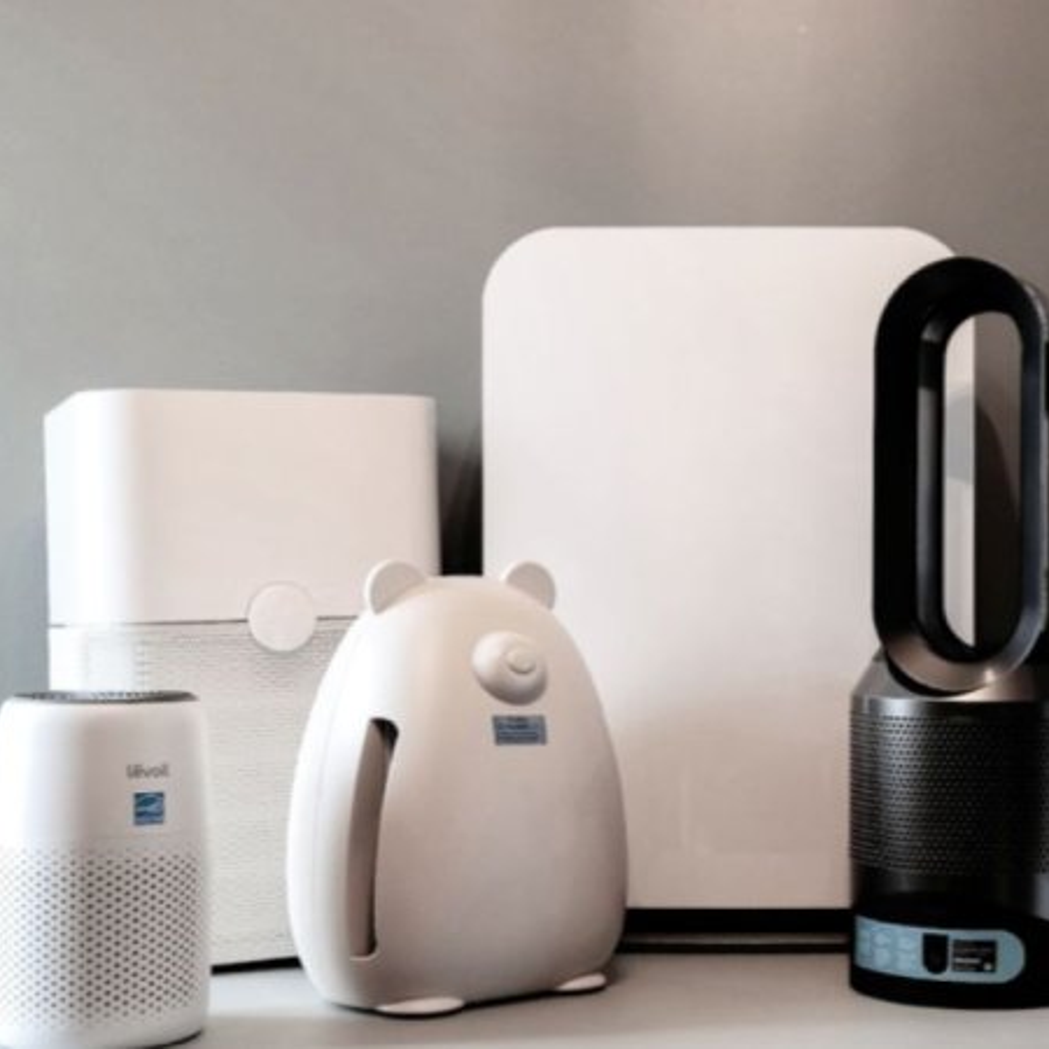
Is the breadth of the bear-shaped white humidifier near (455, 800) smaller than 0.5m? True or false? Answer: True.
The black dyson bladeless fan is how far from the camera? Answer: 2.36m.
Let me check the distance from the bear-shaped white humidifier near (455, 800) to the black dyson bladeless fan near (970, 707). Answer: 0.45m.
